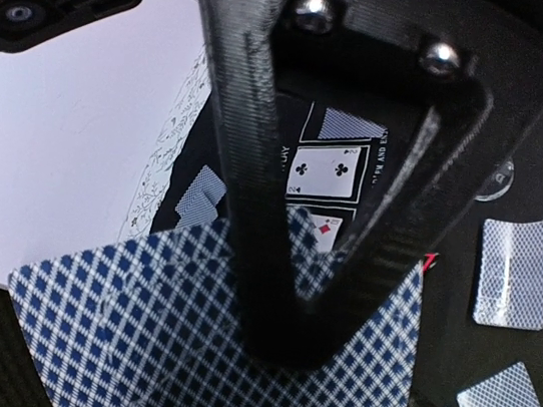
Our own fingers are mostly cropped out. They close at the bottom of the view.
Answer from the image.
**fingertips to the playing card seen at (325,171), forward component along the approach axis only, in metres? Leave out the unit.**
0.304

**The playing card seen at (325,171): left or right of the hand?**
right

